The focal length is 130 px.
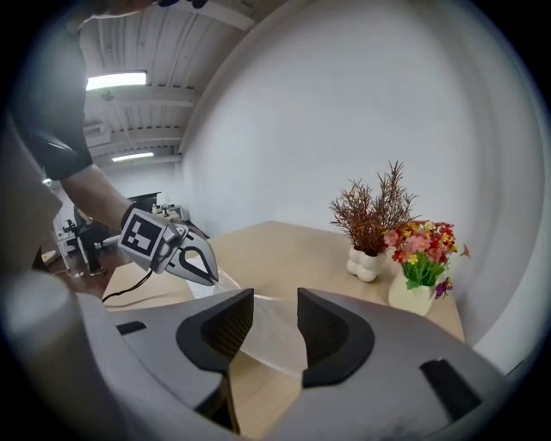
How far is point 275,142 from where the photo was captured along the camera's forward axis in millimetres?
862

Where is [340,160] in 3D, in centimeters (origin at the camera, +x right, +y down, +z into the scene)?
(33.7, -32.0, 60.2)

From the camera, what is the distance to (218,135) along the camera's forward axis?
4.637ft

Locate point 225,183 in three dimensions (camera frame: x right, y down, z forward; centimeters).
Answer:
(-60.3, -46.6, 146.9)

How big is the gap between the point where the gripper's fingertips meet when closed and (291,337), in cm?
17.7

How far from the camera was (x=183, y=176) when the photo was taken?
10.446ft

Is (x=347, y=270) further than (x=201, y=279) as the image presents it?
Yes

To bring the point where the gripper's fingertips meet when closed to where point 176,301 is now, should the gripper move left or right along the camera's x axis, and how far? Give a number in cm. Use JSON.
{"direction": "left", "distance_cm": 25.0}

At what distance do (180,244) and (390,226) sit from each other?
422 millimetres

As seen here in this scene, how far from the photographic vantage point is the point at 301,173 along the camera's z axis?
2.553 feet

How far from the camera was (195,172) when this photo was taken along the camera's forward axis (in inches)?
89.42

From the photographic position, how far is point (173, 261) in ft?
0.654

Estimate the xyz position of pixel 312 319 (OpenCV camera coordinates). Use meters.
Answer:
(0.027, 0.072, 0.079)

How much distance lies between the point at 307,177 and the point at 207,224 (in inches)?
85.05

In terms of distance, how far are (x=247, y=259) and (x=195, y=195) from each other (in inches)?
106.03

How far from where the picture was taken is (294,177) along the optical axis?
81.7cm

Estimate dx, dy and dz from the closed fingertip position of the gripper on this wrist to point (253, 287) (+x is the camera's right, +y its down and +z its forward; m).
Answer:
(-0.054, 0.123, 0.218)

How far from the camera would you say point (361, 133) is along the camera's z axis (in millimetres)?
495

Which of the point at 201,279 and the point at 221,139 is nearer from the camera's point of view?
the point at 201,279

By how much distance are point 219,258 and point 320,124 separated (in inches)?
33.66

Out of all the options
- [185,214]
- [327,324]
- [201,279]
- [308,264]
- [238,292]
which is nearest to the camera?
[327,324]

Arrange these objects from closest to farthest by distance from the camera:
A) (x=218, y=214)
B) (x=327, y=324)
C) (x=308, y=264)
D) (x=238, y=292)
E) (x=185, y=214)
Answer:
(x=327, y=324)
(x=238, y=292)
(x=308, y=264)
(x=218, y=214)
(x=185, y=214)

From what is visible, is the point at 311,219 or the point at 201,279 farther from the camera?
the point at 311,219

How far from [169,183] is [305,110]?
4.902 m

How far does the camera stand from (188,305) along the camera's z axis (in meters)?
0.063

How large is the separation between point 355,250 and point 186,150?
12.716 feet

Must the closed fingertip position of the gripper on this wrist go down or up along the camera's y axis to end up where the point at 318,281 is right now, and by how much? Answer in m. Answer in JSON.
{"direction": "down", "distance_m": 0.112}
